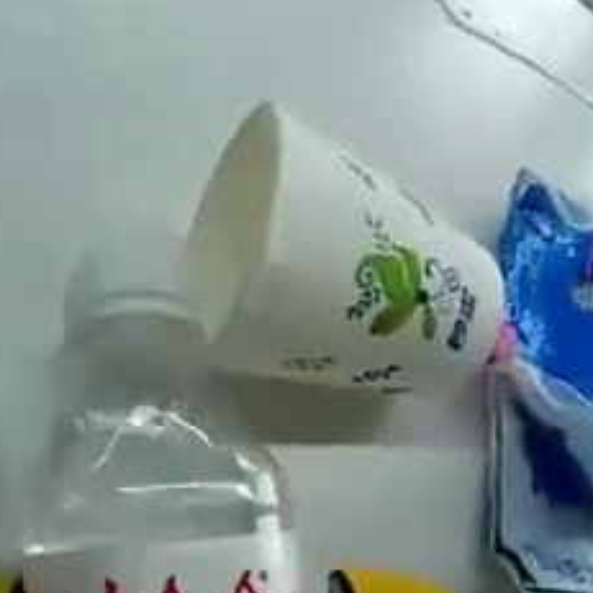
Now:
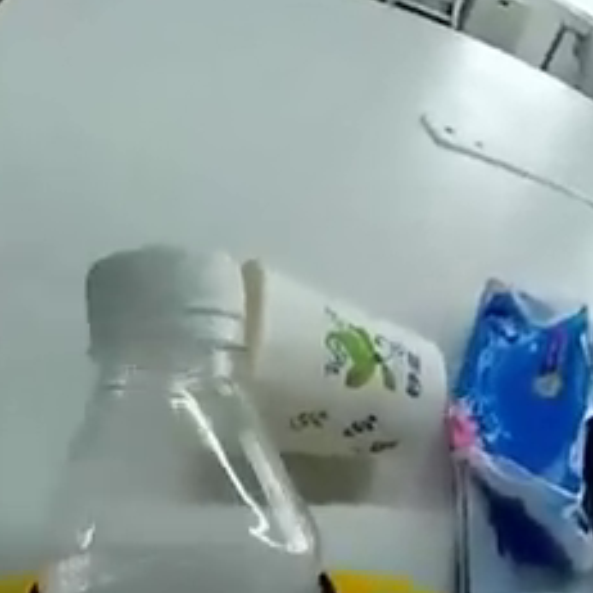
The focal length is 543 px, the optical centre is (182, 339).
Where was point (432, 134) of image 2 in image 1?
[448, 14]
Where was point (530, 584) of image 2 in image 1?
[562, 528]
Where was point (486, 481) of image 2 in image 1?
[527, 404]
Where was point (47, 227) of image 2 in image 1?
[4, 65]
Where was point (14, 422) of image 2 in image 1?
out of view
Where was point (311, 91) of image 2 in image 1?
out of view
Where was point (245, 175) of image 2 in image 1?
[244, 24]
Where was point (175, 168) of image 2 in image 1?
[163, 9]
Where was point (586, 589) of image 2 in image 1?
out of view
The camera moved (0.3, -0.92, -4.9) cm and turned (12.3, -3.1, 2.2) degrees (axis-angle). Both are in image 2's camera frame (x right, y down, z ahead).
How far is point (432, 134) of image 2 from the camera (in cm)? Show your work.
Same point in image 1: (448, 14)
Lens distortion: too large to triangulate
Depth by eye ≈ 45.3 cm
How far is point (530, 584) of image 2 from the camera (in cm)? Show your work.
Same point in image 1: (562, 528)
Lens distortion: too large to triangulate
Depth by eye ≈ 18.0 cm
